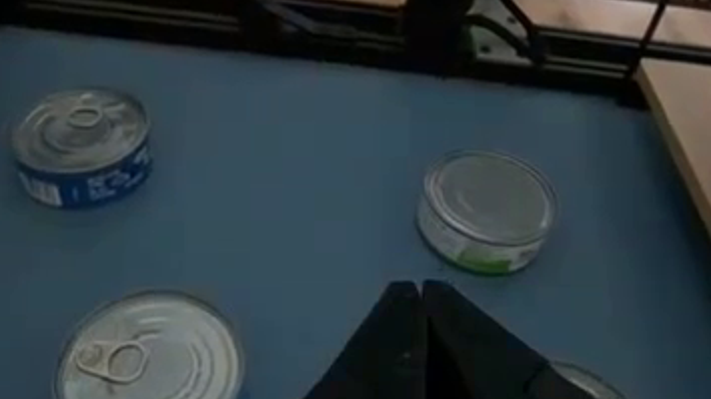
open gripper how much for the blue tin at (81, 137) in metres? Format: JSON

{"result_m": 0.077}

